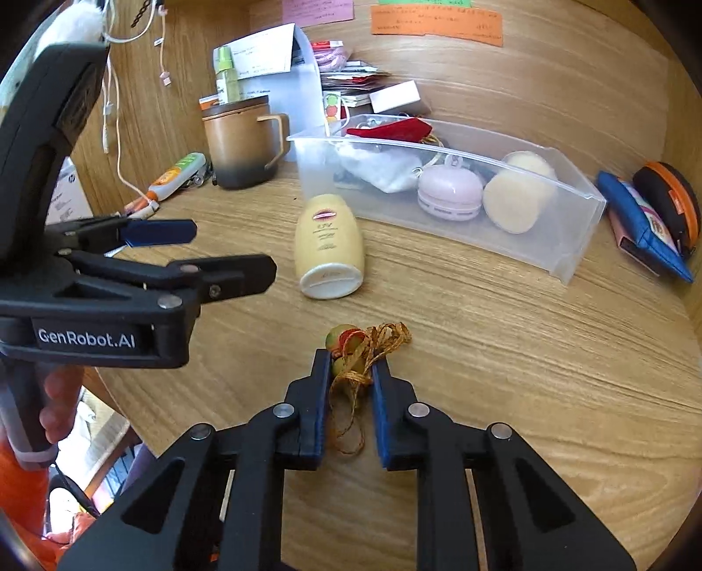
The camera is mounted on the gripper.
(1) What is the Euclidean distance between the spot at pixel column 411, row 91 and the spot at pixel column 473, row 260, in inches? Tell me briefly.
Solution: Best guess: 10.5 inches.
(2) What is the Euclidean distance between the spot at pixel column 392, row 185 and the spot at pixel column 538, row 295, in inches? Tell me briefly.
Solution: Best guess: 5.4 inches.
(3) What is the Euclidean distance between the spot at pixel column 158, row 451 and the spot at pixel column 456, row 194, in inches? Tell me briefly.
Solution: Best guess: 9.6 inches.
(4) More than 9 inches between the camera and the spot at pixel column 456, row 194? (yes/no)
Solution: no
(5) How far is the spot at pixel column 411, row 91 from where the picture was taken, in inches? Tell me briefly.
Solution: I'd estimate 11.3 inches.
(6) Am I right that the spot at pixel column 473, row 260 is closer to the camera than the spot at pixel column 158, row 451, or not? (yes/no)
Solution: no
